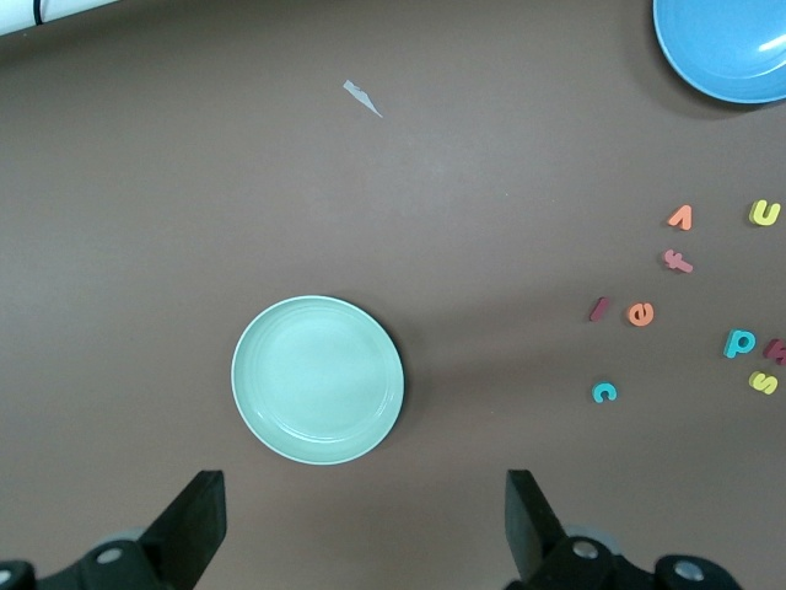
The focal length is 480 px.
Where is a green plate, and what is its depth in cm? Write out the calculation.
Location: (317, 379)
Endpoints: (255, 318), (379, 442)
Apparent span = sqrt((379 - 255)^2 + (442 - 318)^2) = 175 px
Real span: about 19.9 cm
Distance = focal length * real span / apparent span = 480 * 19.9 / 175 = 54.6 cm
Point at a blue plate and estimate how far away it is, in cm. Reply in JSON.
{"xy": [726, 47], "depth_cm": 46.7}
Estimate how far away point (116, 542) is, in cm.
10.6
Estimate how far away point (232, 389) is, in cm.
57.2
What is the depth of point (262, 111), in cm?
52.1
